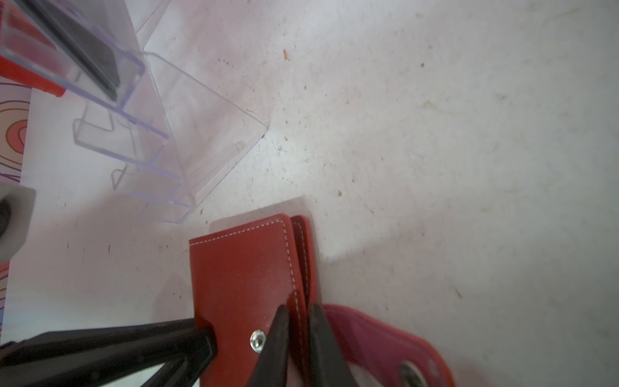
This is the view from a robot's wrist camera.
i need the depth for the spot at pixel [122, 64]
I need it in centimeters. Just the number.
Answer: 7.7
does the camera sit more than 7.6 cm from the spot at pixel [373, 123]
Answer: yes
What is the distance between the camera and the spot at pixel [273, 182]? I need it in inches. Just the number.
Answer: 4.9
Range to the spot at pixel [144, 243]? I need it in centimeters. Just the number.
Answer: 18.9
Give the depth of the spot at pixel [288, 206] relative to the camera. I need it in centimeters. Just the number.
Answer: 11.8
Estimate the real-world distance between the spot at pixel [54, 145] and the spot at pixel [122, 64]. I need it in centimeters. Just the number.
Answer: 45.8
